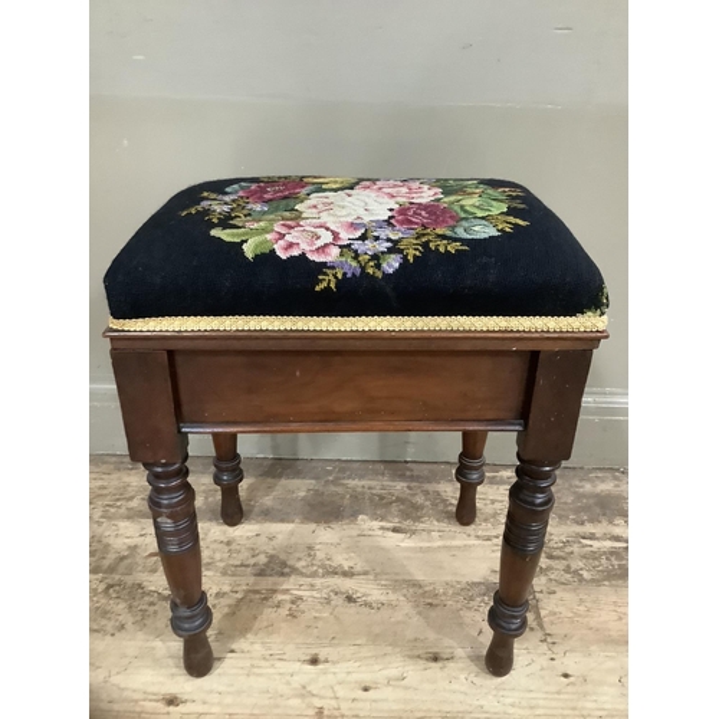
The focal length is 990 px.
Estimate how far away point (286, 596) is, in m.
1.288
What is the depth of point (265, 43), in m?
1.310
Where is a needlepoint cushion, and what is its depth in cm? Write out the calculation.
Pixel: (355, 258)
Opposite edges: (114, 262), (593, 262)
Apparent span = 593 - 114 = 479 px
Actual span ≈ 44.8 cm
Distance = focal length × actual span / apparent span = 990 × 44.8 / 479 = 92.6 cm
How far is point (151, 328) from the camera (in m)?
0.922
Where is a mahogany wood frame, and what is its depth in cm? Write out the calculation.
Pixel: (351, 403)
Opposite edges: (127, 433), (575, 424)
Apparent span = √((575 - 127)² + (433 - 424)²) = 448 px
Actual span ≈ 44.4 cm
Distance = focal length × actual span / apparent span = 990 × 44.4 / 448 = 98.1 cm
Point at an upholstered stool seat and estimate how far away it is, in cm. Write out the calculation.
Pixel: (351, 344)
Opposite edges: (114, 353), (606, 335)
Apparent span = √((606 - 114)² + (353 - 335)²) = 492 px
Actual span ≈ 47.8 cm
Distance = focal length × actual span / apparent span = 990 × 47.8 / 492 = 96.2 cm
